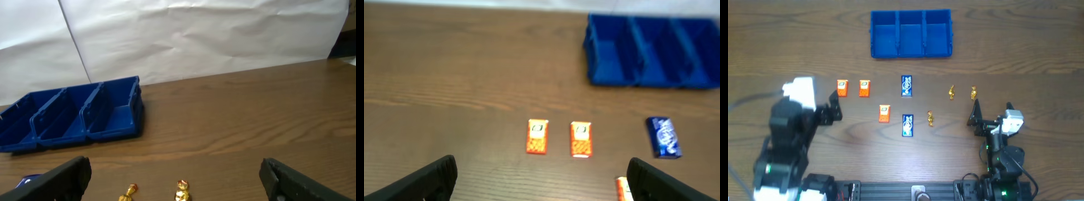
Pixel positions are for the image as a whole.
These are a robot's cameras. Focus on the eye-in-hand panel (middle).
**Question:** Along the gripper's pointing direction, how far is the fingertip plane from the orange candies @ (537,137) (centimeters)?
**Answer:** Approx. 20.1 centimeters.

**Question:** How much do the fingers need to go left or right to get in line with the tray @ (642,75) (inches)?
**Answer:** Right by 7.7 inches.

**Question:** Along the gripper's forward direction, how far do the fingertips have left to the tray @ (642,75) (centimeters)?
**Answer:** Approx. 29.7 centimeters.

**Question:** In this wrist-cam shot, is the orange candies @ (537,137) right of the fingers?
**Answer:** No.

